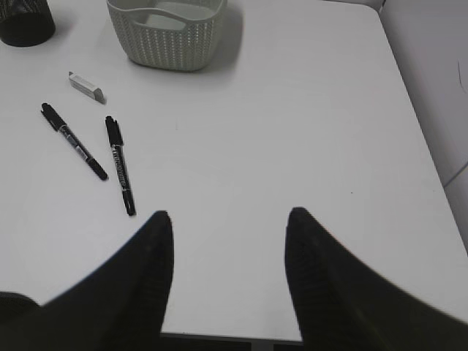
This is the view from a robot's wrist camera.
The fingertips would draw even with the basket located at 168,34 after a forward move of 38 centimetres.
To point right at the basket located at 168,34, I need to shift 7 centimetres to the left and 3 centimetres up.
